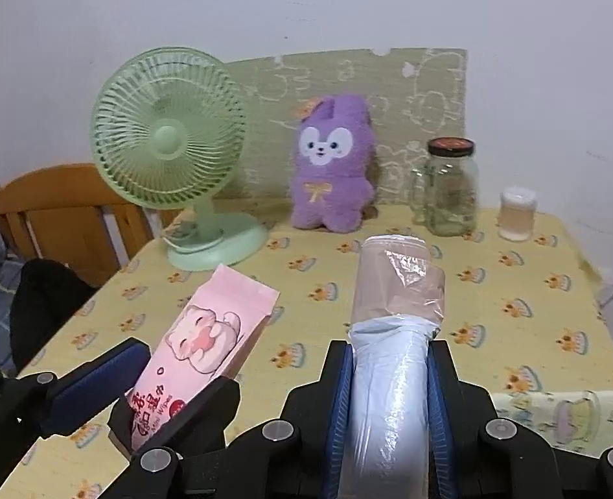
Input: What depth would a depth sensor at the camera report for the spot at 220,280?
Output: approx. 16.5 cm
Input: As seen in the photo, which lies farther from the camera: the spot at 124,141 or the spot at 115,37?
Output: the spot at 115,37
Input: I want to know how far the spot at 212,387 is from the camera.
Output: approx. 12.8 cm
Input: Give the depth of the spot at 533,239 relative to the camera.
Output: approx. 53.4 cm
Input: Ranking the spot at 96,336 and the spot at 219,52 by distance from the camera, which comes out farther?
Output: the spot at 219,52
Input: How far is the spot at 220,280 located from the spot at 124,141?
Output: approx. 38.5 cm
